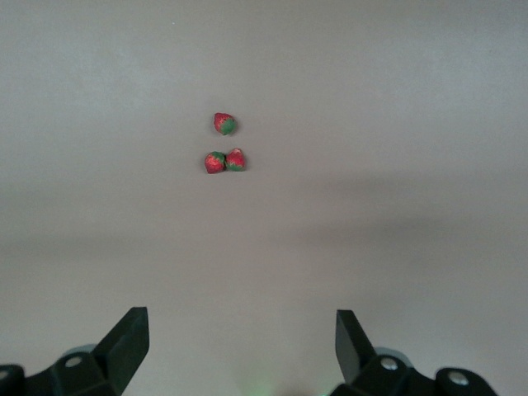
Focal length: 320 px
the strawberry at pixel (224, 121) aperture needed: 3.5 centimeters
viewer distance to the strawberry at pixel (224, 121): 49.5 centimeters
